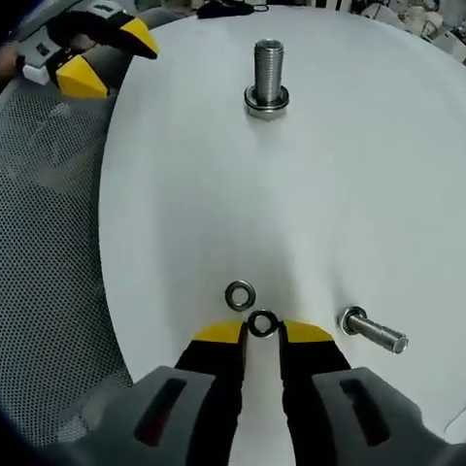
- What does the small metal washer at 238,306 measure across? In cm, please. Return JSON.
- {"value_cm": 2.0}
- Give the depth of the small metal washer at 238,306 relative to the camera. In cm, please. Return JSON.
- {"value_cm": 12.5}
